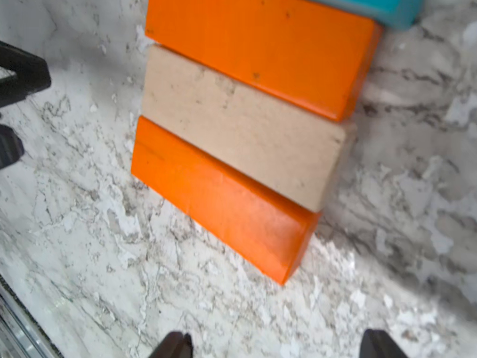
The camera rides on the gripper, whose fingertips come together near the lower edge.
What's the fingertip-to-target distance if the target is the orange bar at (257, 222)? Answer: The gap from the gripper tips to the orange bar at (257, 222) is around 4.2 centimeters.
